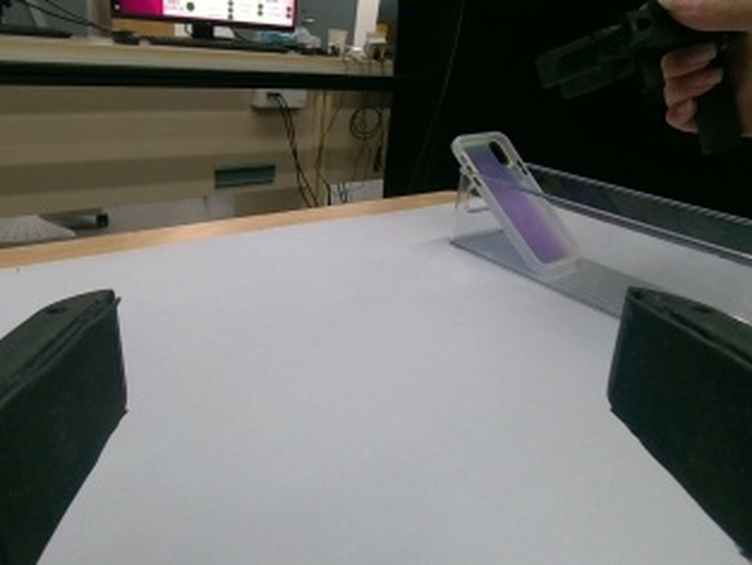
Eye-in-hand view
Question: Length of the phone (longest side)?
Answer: 6.1in

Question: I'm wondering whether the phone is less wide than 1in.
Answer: no

